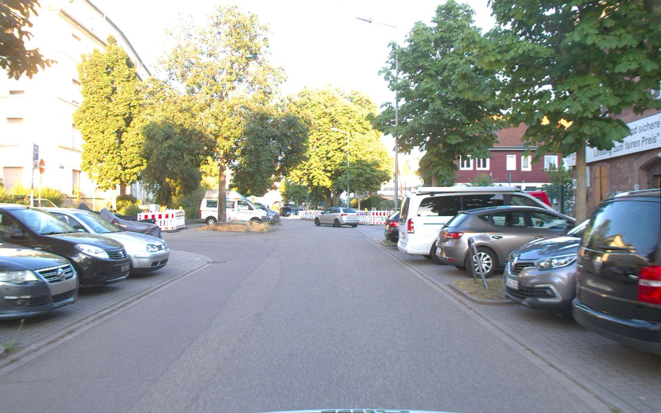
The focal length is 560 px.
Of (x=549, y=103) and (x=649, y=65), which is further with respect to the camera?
(x=549, y=103)

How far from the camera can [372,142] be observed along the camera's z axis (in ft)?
217

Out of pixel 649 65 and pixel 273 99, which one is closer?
pixel 649 65

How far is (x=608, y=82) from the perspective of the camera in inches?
407

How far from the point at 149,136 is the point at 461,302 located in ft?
85.9

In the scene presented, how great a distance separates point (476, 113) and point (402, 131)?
3.22 metres

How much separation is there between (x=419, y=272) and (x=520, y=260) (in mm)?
5716

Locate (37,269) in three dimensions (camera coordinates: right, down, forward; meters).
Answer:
(-3.82, 0.81, 7.13)

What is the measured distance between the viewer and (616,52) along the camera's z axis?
9.22 meters

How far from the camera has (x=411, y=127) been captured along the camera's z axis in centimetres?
2061

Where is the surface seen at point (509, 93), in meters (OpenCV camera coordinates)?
(3.51, -2.12, 11.25)

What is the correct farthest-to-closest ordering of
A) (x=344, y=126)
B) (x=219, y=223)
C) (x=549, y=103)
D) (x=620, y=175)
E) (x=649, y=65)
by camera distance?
(x=344, y=126) → (x=219, y=223) → (x=620, y=175) → (x=549, y=103) → (x=649, y=65)

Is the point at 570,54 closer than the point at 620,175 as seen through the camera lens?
Yes

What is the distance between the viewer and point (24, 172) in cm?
3638

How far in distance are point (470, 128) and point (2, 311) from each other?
1694 cm

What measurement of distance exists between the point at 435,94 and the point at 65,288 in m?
15.3

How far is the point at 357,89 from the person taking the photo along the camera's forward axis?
7006 cm

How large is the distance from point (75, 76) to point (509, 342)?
39479mm

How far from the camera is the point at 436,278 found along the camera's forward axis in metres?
11.8

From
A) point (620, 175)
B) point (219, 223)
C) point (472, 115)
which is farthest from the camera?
point (219, 223)

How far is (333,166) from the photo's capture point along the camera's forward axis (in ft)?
217

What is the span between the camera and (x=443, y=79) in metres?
21.6

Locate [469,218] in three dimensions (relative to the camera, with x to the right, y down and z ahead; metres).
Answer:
(2.86, 0.30, 11.95)
